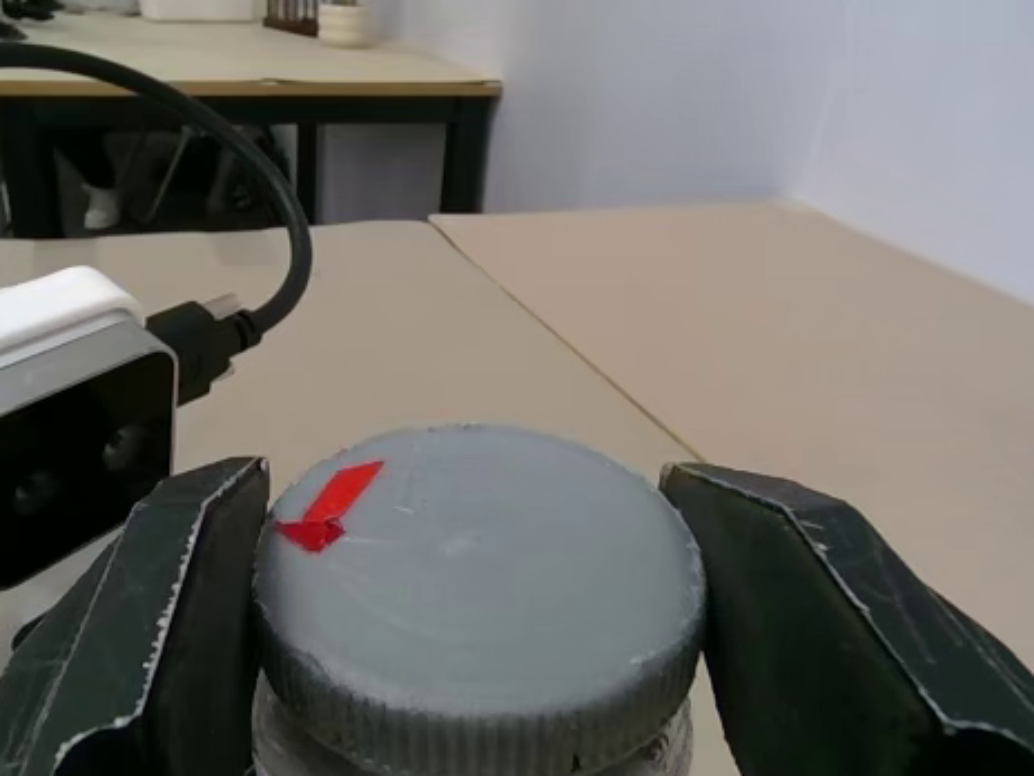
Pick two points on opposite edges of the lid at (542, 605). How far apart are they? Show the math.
Physical size ≈ 4.3 cm
Edge pixels: (259, 605), (703, 605)
Size in the image = 703 - 259 = 444 px
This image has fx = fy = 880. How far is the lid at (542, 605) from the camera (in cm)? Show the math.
Depth = focal length · physical size / size in the image = 880 · 4.3 / 444 = 8.5 cm
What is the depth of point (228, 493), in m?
0.084
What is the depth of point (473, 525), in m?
0.093
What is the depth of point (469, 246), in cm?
72.4
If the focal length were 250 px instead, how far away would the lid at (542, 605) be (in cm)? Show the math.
Depth = focal length · physical size / size in the image = 250 · 4.3 / 444 = 2.4 cm
